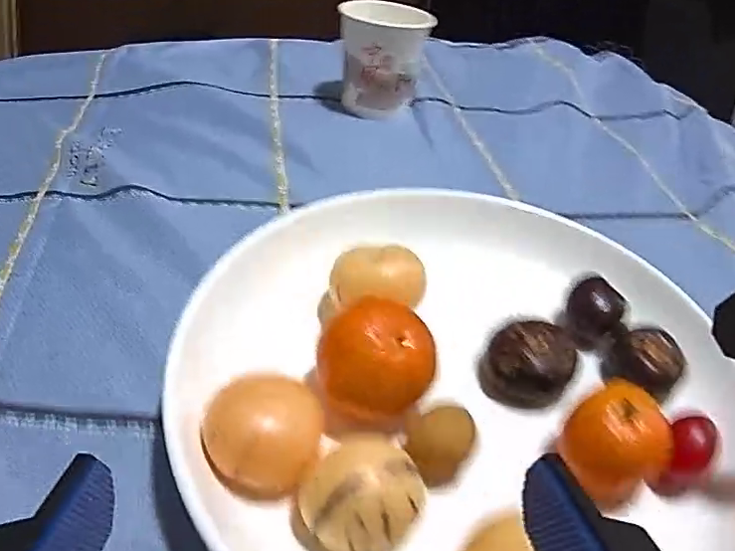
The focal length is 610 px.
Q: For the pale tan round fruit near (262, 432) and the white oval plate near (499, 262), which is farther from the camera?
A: the white oval plate
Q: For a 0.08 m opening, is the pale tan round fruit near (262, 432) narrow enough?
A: yep
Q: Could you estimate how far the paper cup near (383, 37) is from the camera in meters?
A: approximately 0.413 m
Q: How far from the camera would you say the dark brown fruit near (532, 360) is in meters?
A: approximately 0.242 m
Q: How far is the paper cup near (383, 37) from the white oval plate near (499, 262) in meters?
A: approximately 0.205 m
